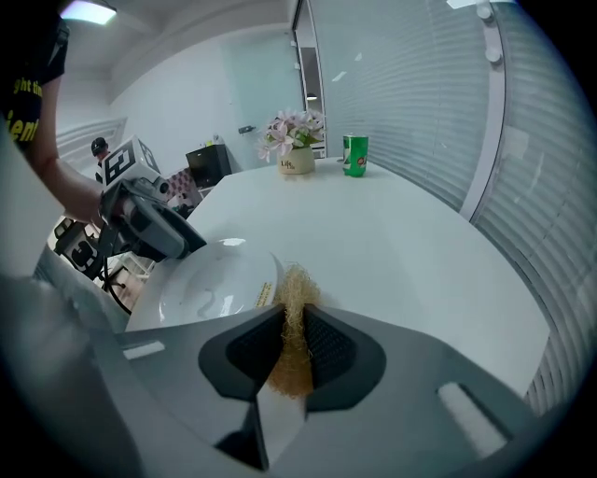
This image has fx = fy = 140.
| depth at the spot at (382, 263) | 15.2 centimetres. |
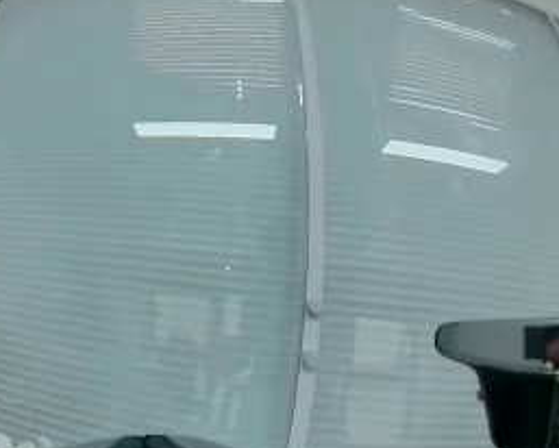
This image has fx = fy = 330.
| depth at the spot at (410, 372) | 64.2 centimetres. |
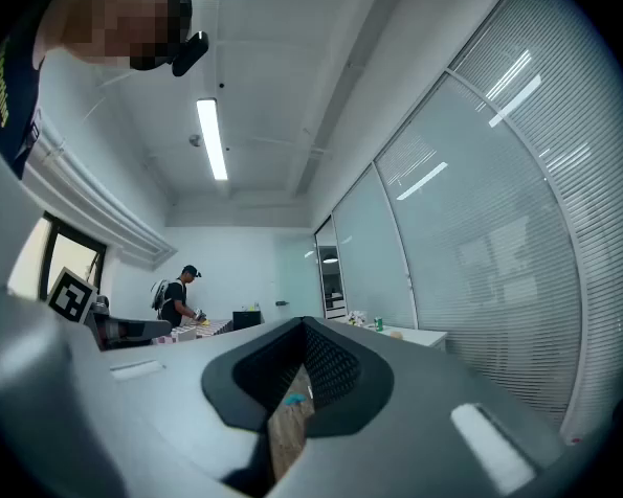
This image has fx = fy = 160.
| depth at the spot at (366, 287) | 172.3 centimetres. |
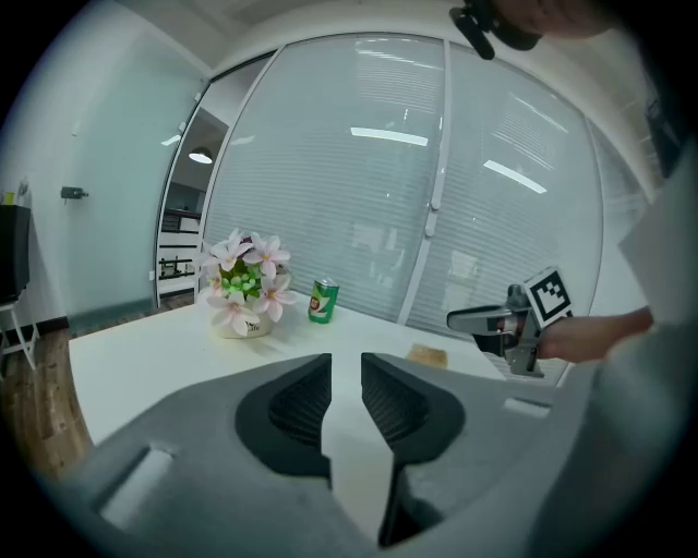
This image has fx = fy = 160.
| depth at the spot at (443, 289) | 53.9 centimetres. |
